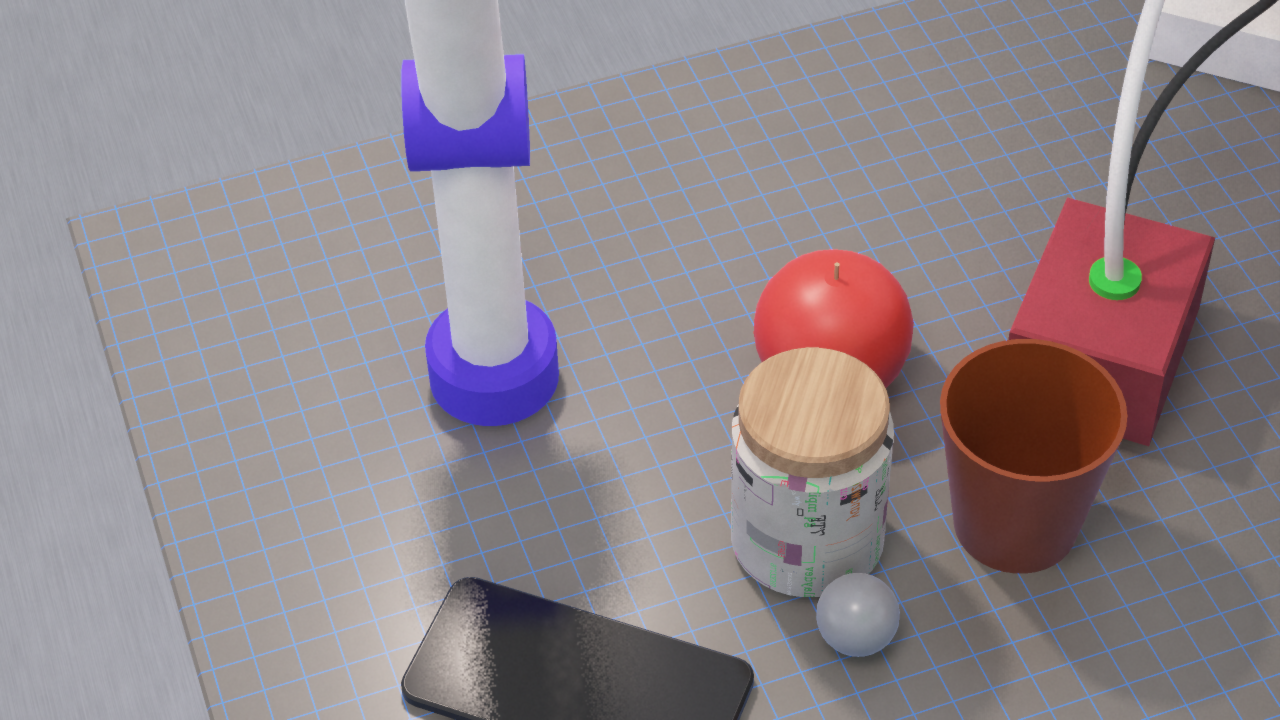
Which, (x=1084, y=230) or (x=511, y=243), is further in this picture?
(x=1084, y=230)

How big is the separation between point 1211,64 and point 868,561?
426 millimetres

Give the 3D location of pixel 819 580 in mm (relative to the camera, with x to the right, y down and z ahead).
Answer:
(87, 107, 1172)

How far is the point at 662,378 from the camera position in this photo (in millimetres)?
1285

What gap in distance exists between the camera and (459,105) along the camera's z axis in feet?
3.596

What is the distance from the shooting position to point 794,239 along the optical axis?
53.11 inches

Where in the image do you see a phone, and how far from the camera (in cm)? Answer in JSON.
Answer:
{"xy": [562, 664], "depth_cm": 115.7}

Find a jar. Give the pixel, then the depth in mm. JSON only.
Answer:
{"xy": [810, 470], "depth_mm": 1112}

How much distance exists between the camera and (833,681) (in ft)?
3.797

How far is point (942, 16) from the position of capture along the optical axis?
1.469 meters

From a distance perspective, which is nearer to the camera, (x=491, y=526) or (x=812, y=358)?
(x=812, y=358)

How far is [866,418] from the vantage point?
112.2cm

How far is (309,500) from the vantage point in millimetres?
1236

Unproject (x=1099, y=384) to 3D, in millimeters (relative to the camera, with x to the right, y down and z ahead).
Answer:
(221, 12, 1166)

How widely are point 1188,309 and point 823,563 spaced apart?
238 millimetres

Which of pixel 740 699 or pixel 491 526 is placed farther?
pixel 491 526

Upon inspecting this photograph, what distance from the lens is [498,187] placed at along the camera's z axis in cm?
115.6

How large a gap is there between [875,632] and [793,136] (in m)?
0.369

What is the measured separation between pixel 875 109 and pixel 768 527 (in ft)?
1.173
